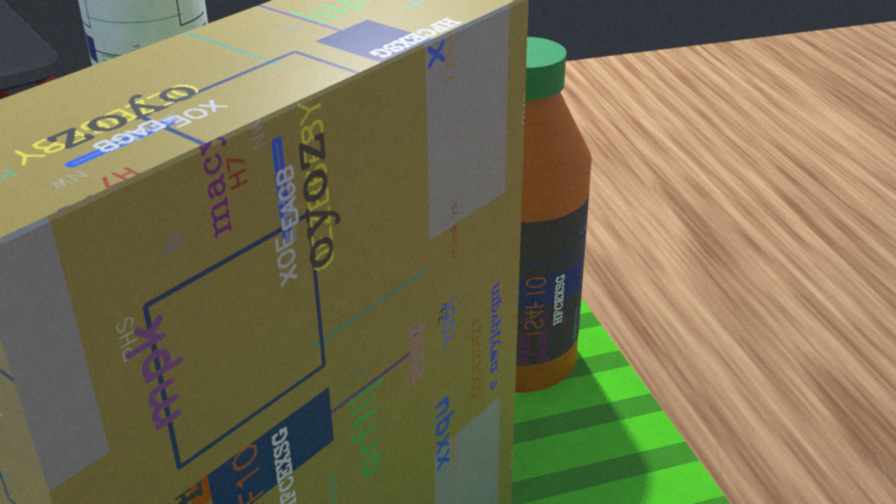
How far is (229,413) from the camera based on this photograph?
239 millimetres

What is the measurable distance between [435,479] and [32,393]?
6.43 inches

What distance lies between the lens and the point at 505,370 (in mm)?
343

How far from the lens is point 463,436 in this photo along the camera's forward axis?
33.5 cm

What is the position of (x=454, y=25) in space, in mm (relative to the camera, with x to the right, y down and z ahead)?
(2, -57, 259)

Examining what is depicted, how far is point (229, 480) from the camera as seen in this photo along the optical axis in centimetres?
24.8

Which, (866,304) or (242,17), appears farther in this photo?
(866,304)

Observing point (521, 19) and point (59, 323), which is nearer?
point (59, 323)

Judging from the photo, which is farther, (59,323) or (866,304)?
(866,304)

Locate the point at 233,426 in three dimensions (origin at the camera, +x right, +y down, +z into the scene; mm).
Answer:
(-51, 41, 242)

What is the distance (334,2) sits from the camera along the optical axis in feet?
0.901

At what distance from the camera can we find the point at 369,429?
0.949 feet

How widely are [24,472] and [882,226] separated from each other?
0.473 metres

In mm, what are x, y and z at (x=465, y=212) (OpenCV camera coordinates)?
(5, -11, 290)

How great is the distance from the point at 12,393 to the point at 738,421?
31.1 cm

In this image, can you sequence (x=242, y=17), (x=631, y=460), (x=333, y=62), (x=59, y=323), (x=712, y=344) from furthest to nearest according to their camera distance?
(x=712, y=344) → (x=631, y=460) → (x=242, y=17) → (x=333, y=62) → (x=59, y=323)

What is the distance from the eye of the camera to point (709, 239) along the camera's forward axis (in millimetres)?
542

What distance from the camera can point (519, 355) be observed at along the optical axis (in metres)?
0.428

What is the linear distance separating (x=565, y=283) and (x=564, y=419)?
57 millimetres

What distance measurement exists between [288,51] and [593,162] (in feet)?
1.282

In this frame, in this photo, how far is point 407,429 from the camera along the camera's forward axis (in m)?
0.305

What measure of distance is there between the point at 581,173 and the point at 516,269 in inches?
3.25

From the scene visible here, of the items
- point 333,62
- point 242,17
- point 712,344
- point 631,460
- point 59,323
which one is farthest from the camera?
point 712,344
